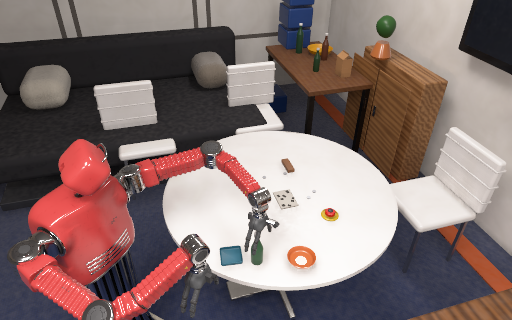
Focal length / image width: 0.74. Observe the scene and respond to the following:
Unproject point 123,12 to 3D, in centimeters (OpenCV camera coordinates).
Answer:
(-141.2, -157.1, 409.2)

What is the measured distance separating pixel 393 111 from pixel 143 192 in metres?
2.220

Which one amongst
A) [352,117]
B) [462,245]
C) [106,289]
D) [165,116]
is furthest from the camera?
[352,117]

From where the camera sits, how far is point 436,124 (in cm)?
329.5

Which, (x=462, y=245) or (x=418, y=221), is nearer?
(x=418, y=221)

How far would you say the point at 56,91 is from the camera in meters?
3.347

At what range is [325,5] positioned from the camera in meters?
4.704

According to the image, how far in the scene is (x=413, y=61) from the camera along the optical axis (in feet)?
10.818

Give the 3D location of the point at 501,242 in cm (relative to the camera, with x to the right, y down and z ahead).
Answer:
(181.6, 61.0, 284.1)

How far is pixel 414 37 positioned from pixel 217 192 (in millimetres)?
2391

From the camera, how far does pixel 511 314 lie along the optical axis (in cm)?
155.1

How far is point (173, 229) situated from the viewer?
1916 mm

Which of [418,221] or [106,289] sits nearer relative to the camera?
[106,289]

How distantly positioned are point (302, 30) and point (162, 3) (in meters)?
1.555

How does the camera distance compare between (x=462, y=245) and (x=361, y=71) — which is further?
(x=361, y=71)

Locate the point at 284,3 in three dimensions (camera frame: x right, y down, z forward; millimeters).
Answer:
(297, -1633, 4007)

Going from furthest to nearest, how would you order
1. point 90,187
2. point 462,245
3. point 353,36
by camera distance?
point 353,36
point 462,245
point 90,187

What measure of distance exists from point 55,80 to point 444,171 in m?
3.230

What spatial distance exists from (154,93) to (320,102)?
2.022 meters

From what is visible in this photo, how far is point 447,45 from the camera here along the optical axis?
3036mm

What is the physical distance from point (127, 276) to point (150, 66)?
269.4 centimetres

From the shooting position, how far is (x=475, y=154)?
7.744ft

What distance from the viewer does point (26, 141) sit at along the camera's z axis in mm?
3035
